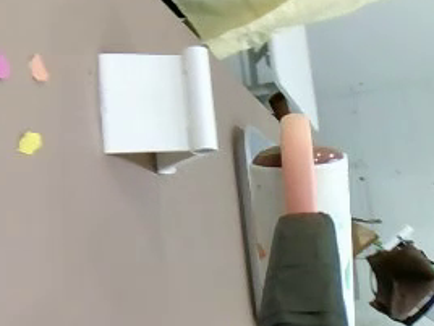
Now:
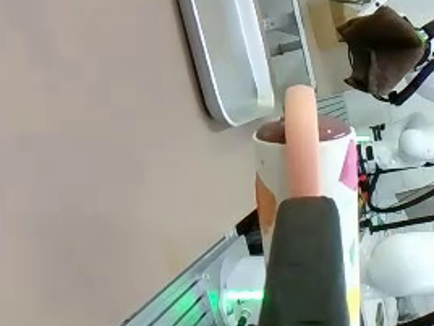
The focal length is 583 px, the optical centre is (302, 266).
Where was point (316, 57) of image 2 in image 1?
hidden
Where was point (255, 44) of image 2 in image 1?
hidden
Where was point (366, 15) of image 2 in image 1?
[392, 249]
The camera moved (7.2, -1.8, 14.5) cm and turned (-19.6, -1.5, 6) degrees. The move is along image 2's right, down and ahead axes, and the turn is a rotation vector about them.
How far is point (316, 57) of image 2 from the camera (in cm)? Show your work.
In image 1: hidden, so can't triangulate
Depth by eye ≈ 215.3 cm
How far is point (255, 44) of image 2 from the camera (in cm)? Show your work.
In image 1: hidden, so can't triangulate
Depth by eye ≈ 99.8 cm
